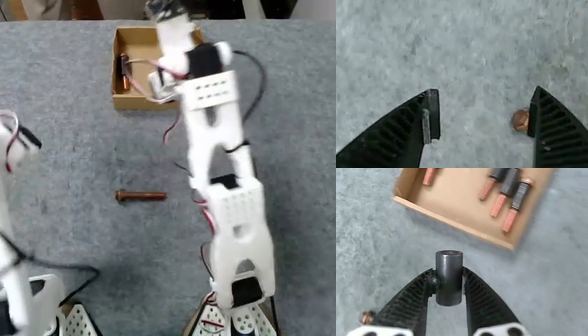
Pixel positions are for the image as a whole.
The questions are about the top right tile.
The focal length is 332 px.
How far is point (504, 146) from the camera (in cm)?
30.0
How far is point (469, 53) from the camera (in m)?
0.28
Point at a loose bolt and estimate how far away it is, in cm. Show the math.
Pixel: (520, 120)
Endpoints: (520, 109), (520, 130)
Size in the image = 130 - 109 = 21 px
Real size ≈ 1.8 cm
Distance from the camera = focal length · real size / size in the image = 332 · 1.8 / 21 = 28.5 cm
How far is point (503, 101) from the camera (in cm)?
29.4
